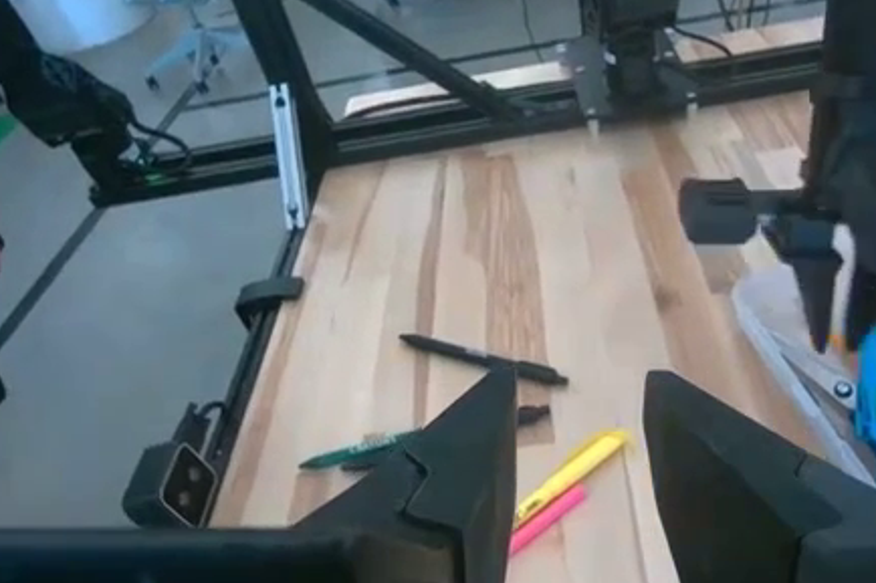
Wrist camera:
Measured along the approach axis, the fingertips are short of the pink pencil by 23.1 centimeters.
